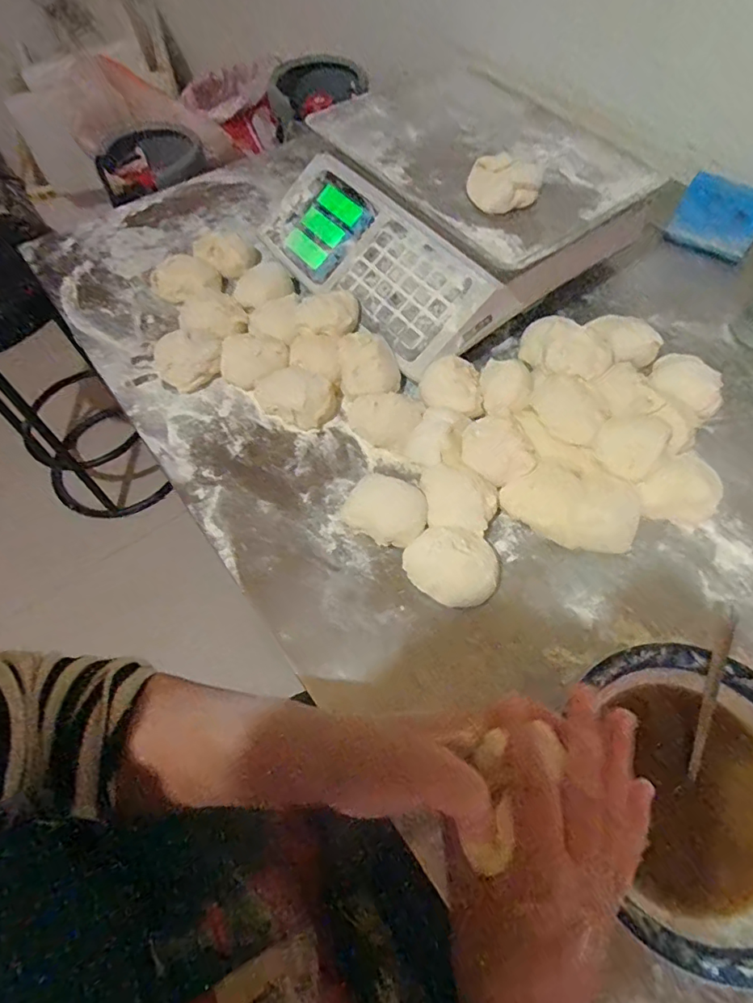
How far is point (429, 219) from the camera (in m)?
0.542
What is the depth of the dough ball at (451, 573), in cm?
42.4
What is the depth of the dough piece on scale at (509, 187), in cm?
53.4
